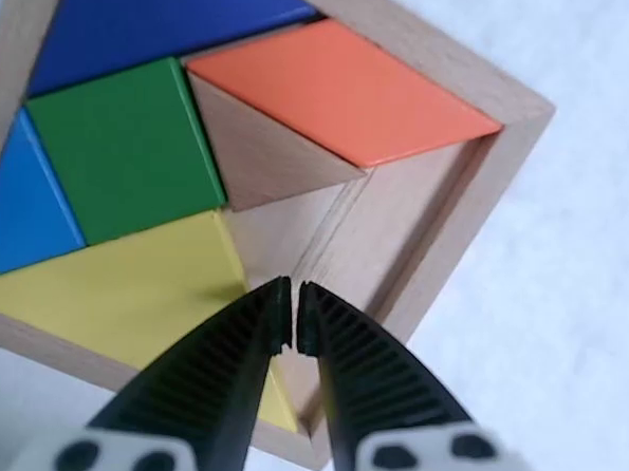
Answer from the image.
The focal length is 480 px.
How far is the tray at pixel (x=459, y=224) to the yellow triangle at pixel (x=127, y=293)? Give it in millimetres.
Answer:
About 90 millimetres.
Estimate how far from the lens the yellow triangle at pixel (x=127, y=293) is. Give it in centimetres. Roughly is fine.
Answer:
About 13 centimetres.
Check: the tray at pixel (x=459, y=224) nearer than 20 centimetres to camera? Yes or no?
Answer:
Yes.
